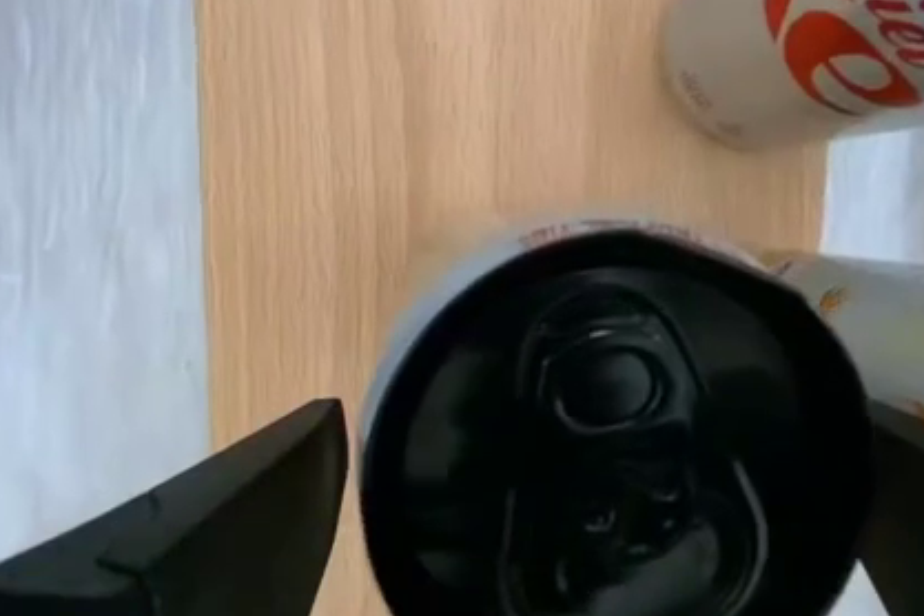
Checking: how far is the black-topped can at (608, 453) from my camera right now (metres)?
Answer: 0.084
